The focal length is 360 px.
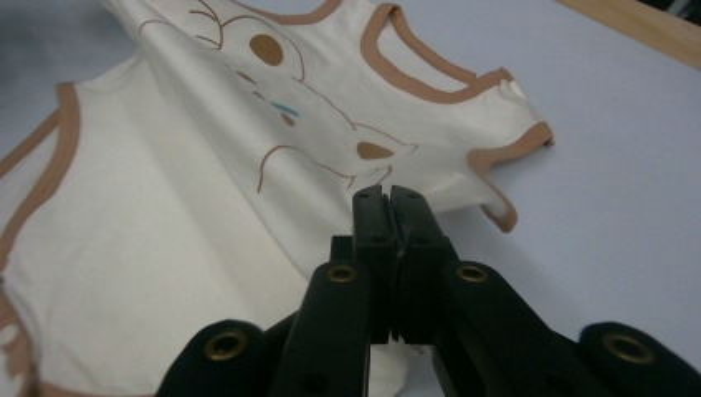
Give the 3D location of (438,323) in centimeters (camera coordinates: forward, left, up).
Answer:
(7.5, -1.9, -2.6)

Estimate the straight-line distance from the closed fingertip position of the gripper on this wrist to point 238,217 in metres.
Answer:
0.12

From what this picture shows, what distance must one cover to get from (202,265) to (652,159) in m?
0.28

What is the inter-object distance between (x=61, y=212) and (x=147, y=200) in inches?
1.94

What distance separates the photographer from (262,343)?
0.06 m

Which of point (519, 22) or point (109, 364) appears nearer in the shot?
point (109, 364)

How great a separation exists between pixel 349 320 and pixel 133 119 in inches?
9.79

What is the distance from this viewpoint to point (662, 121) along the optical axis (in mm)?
242

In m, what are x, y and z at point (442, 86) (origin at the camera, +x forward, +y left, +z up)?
(0.259, -0.067, 0.080)

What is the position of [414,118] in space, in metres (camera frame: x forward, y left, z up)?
(0.243, -0.043, 0.054)

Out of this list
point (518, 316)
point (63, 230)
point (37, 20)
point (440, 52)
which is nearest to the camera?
point (518, 316)

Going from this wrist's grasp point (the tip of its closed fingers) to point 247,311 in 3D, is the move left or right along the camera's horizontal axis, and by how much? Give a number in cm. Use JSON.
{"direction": "left", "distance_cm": 6.0}

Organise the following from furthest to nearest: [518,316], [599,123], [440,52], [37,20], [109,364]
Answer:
[37,20]
[440,52]
[599,123]
[109,364]
[518,316]

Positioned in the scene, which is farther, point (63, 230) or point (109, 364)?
point (63, 230)

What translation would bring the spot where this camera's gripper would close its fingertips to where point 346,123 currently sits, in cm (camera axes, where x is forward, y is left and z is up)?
(12.2, 1.1, 5.5)

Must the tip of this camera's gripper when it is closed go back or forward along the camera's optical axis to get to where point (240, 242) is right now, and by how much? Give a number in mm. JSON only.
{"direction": "forward", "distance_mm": 84}

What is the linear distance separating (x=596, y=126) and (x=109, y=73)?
0.35 meters

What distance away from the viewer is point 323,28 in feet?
0.95

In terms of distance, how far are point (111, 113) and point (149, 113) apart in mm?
27

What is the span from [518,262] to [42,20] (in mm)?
417

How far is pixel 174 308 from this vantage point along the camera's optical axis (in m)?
0.18

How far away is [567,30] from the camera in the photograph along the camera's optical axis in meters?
0.29

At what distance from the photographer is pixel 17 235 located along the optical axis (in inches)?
7.86

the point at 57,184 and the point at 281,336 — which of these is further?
the point at 57,184

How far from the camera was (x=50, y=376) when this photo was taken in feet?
0.53

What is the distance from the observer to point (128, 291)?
7.21 inches

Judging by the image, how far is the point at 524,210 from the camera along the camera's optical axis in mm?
205
